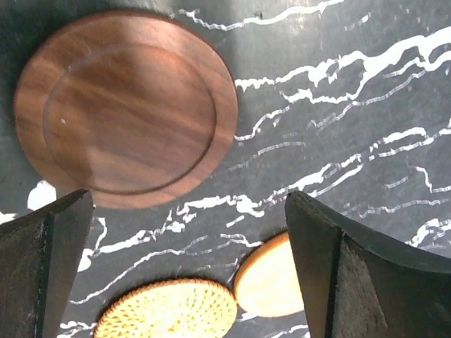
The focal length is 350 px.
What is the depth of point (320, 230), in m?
0.107
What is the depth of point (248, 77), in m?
0.151
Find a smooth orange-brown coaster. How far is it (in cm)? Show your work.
Pixel: (127, 97)
Edge pixels: (26, 67), (227, 150)
Apparent span = √((227 - 26)² + (150 - 67)²) = 217 px
True span ≈ 8.8 cm
Distance = focal length × true span / apparent span = 350 × 8.8 / 217 = 14.2 cm
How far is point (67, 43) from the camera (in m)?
0.118
